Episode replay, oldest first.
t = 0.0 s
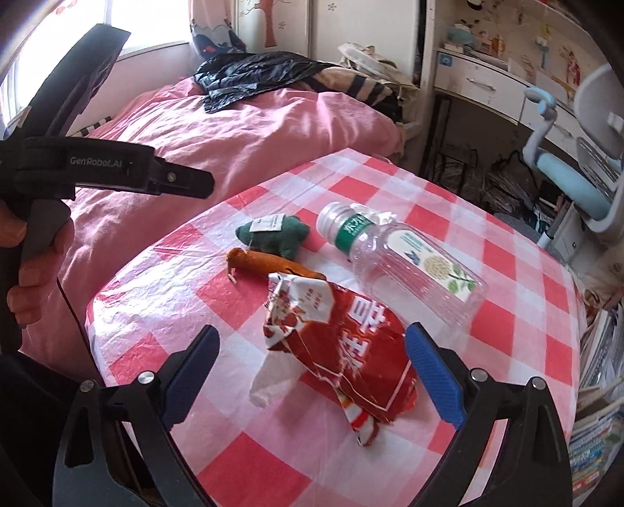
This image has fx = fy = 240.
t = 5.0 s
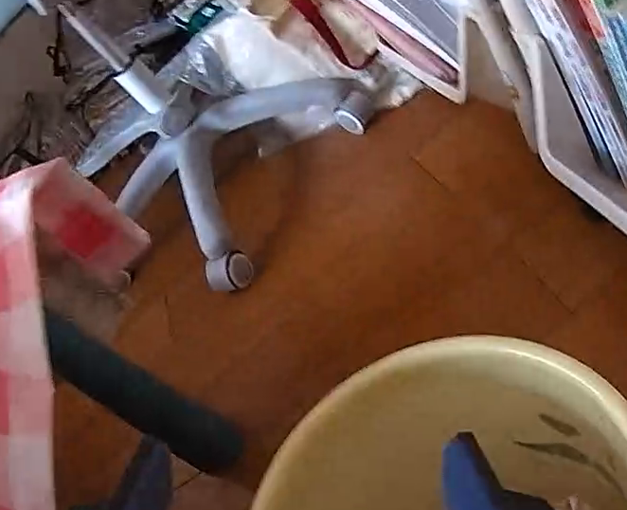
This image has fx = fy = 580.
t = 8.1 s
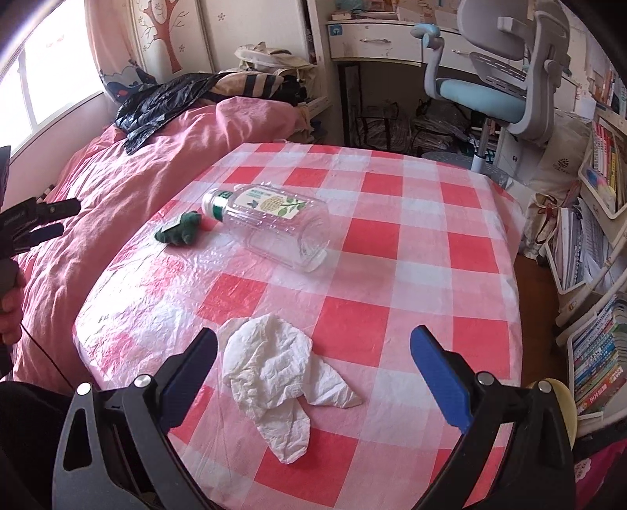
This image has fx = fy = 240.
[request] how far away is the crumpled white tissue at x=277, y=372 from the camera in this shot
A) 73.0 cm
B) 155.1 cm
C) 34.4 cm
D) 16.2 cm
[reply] D) 16.2 cm
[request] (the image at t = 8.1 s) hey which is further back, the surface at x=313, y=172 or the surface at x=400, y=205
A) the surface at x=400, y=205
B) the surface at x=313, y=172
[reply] B) the surface at x=313, y=172
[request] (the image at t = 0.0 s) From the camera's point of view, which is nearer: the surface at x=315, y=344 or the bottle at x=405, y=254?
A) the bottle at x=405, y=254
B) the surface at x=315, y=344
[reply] B) the surface at x=315, y=344
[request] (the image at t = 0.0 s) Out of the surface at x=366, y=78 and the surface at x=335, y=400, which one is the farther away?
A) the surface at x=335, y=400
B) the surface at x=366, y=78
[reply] B) the surface at x=366, y=78
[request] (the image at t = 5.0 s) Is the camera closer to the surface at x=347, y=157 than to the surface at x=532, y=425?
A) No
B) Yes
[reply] A) No
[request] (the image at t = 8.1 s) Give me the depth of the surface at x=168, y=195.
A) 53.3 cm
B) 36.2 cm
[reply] B) 36.2 cm
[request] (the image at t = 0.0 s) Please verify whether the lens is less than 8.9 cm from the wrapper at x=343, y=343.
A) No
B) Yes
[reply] A) No
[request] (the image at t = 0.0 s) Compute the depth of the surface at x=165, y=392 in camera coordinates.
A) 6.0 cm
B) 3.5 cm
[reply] A) 6.0 cm
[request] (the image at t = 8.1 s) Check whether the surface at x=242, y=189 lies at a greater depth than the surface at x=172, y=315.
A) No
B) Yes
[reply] B) Yes
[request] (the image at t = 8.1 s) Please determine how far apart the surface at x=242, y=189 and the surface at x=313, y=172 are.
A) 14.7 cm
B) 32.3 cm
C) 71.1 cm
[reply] A) 14.7 cm
